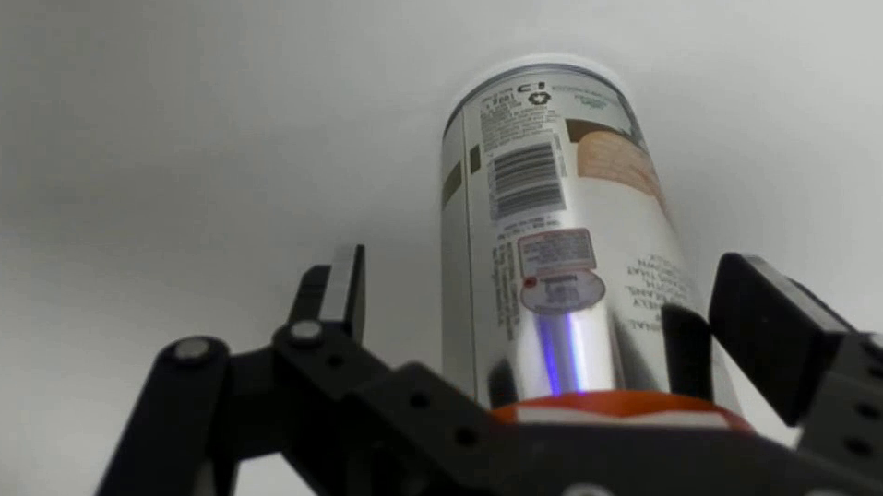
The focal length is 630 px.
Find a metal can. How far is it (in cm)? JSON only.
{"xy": [562, 260], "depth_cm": 15.4}
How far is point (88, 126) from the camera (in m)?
0.250
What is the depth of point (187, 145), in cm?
25.4
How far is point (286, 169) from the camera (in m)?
0.260
